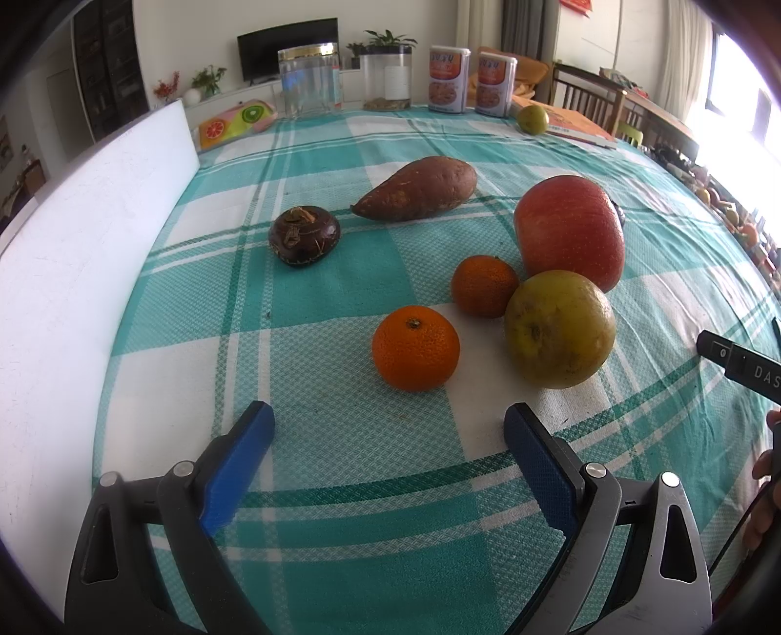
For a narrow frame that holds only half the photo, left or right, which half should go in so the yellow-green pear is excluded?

Left.

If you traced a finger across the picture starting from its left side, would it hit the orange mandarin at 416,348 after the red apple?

No.

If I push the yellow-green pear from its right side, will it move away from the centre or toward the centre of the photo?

Toward the centre.

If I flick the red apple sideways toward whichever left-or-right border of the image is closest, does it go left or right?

Right.

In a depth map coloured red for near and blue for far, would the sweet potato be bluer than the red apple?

Yes.

